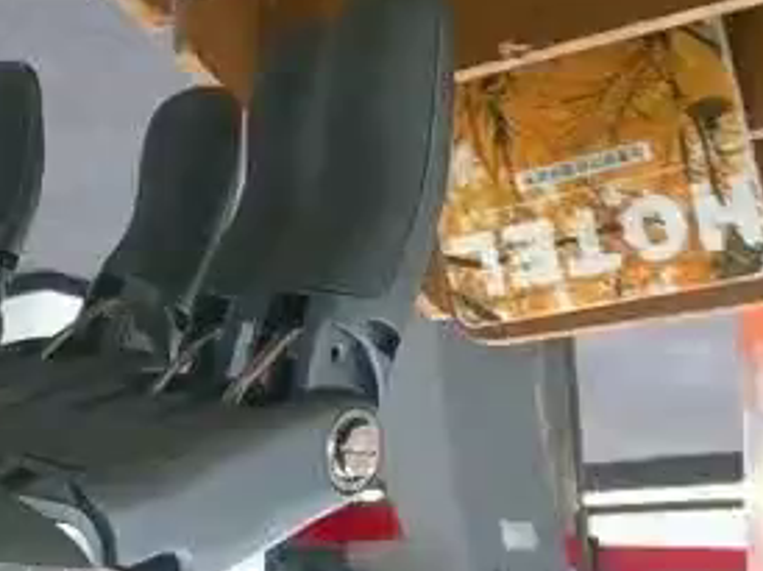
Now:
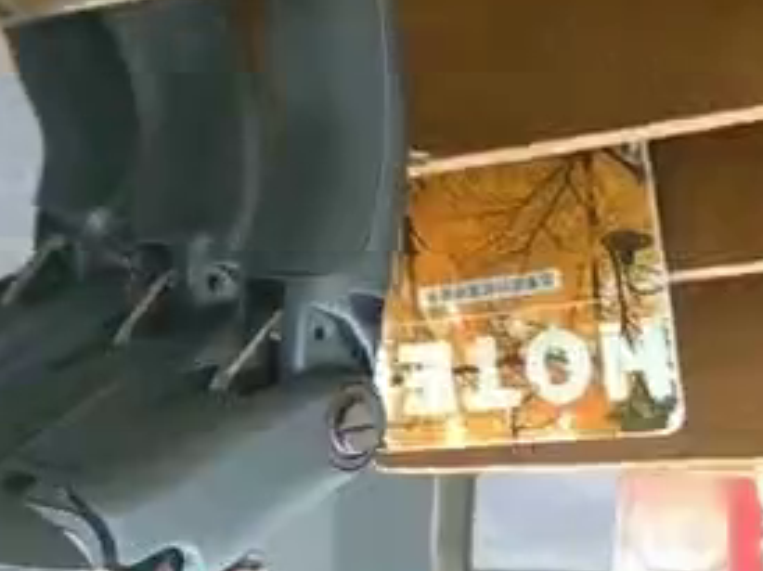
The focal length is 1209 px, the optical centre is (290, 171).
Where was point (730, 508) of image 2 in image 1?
out of view
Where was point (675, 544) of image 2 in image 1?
out of view
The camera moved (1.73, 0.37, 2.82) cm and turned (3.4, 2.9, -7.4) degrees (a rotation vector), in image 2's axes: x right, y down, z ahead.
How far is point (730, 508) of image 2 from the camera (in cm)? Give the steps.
Same point in image 1: out of view, so can't triangulate
Depth by eye: about 38.5 cm
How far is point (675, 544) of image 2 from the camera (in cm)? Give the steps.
Same point in image 1: out of view, so can't triangulate
Depth by eye: about 38.8 cm
